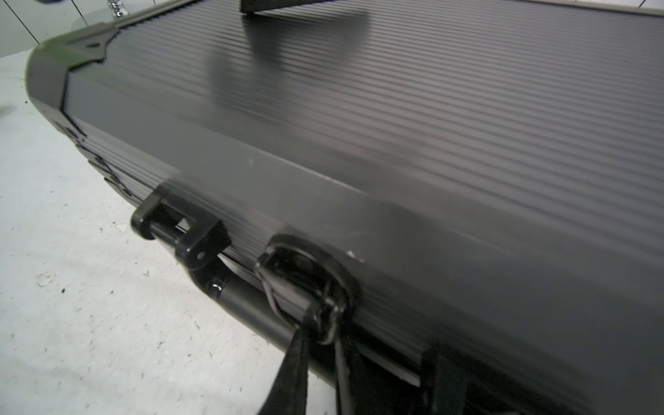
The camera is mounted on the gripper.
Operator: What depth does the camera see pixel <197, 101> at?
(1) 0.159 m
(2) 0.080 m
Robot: (2) 0.080 m
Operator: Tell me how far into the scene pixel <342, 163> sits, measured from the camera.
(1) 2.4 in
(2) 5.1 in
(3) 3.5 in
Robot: (1) 2.4 in
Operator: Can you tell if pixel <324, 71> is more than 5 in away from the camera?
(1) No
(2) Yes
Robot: (1) No
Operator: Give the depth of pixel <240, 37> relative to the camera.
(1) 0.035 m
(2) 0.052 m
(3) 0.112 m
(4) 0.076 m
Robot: (3) 0.112 m
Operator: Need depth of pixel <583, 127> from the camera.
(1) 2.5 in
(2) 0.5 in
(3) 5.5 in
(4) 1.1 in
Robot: (1) 2.5 in
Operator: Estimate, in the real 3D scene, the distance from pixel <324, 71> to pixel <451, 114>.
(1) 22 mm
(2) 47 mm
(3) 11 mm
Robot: (2) 47 mm
